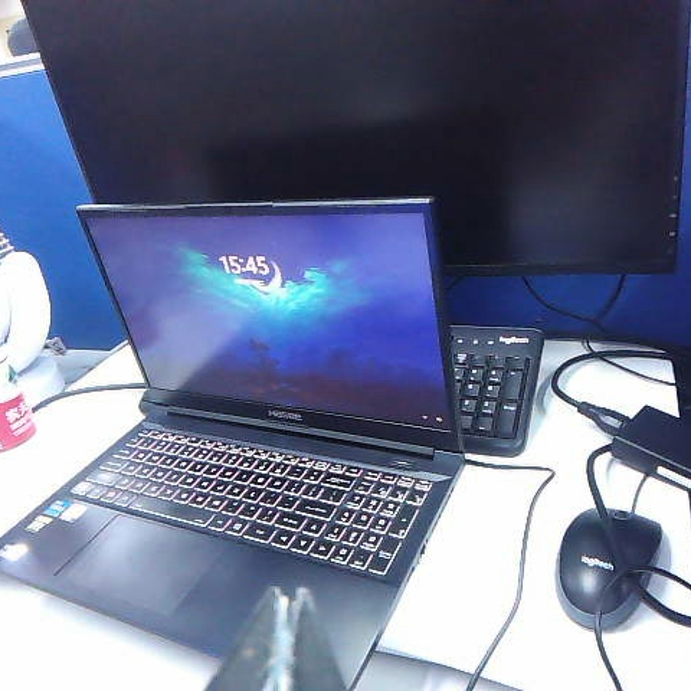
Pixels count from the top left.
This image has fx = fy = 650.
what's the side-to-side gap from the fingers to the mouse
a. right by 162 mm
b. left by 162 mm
a.
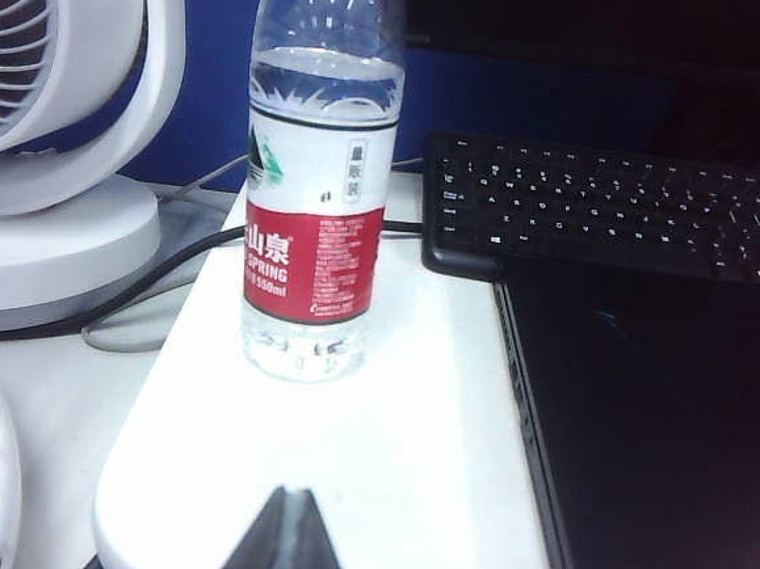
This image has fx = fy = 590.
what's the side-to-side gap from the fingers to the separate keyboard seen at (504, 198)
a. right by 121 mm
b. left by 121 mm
a.
